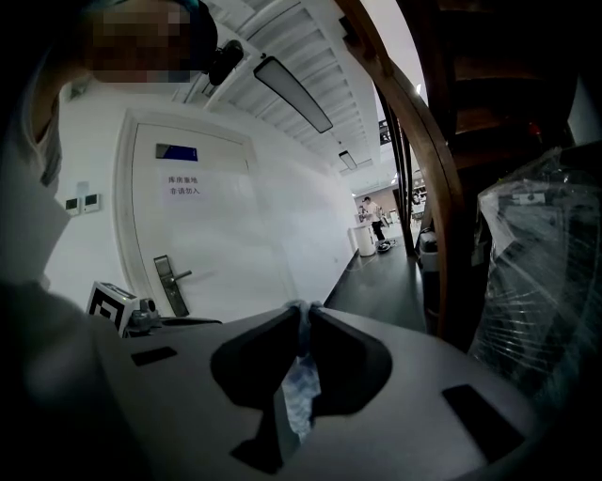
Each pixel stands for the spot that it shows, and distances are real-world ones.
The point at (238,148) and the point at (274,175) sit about 0.5m from each other.
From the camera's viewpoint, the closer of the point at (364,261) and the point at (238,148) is the point at (238,148).
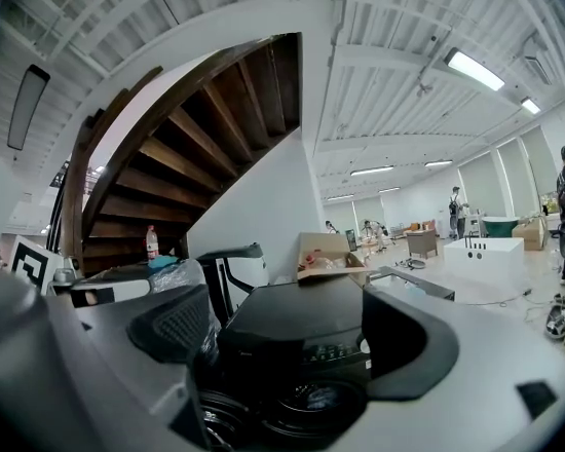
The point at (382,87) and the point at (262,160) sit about 1.7m from each other.
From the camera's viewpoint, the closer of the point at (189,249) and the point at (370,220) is the point at (189,249).
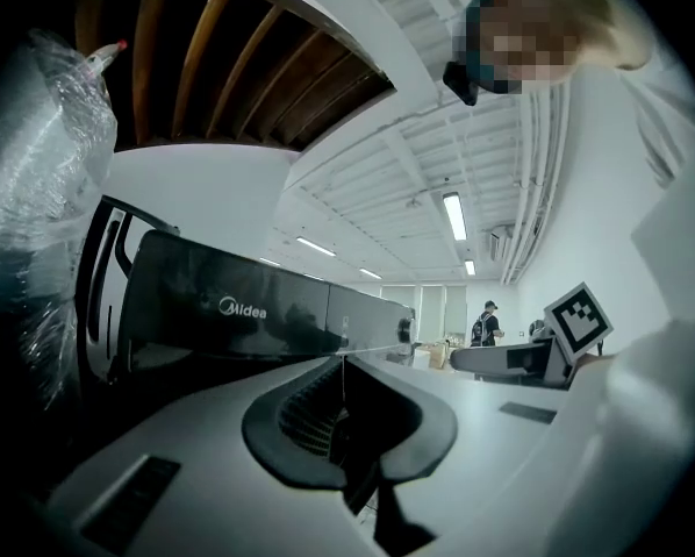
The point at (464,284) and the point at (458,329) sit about 1.4m from each other.
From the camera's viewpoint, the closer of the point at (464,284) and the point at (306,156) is the point at (306,156).
